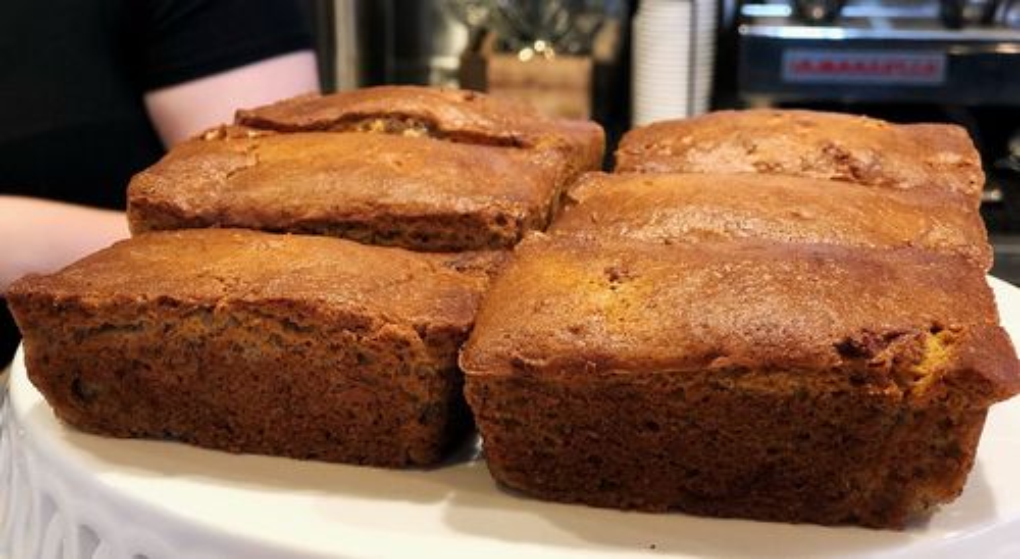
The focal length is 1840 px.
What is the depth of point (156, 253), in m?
0.682
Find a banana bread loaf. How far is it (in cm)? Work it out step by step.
Pixel: (258, 343)
Endpoints: (21, 327), (453, 351)
Span in pixels = √((453 - 21)² + (351 - 327)²) = 433 px
Actual span ≈ 15.5 cm
Distance from the camera = focal length × actual span / span in pixels = 1840 × 15.5 / 433 = 65.9 cm
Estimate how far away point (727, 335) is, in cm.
60.8
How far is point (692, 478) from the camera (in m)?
0.629
